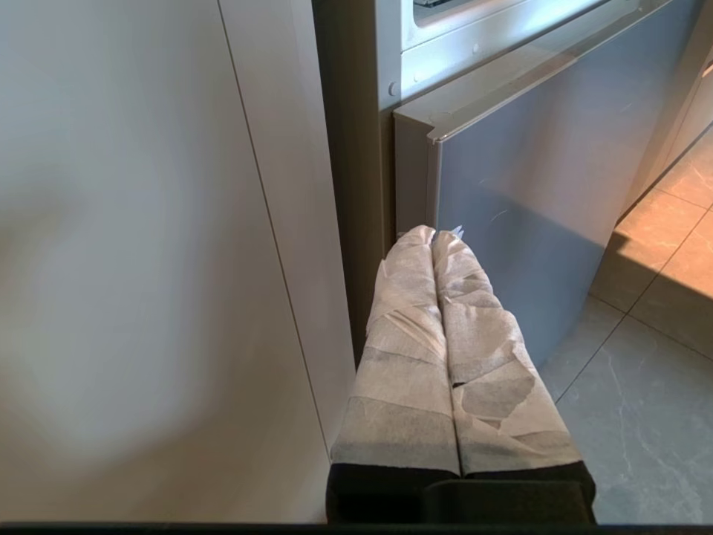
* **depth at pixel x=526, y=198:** 52.7cm.
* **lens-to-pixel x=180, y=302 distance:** 36.3cm.
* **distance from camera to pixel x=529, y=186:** 51.6cm.
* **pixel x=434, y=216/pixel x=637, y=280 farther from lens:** Pixel x=637, y=280.
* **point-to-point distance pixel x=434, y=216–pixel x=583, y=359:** 94.7cm.
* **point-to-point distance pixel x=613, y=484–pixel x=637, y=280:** 62.9cm.
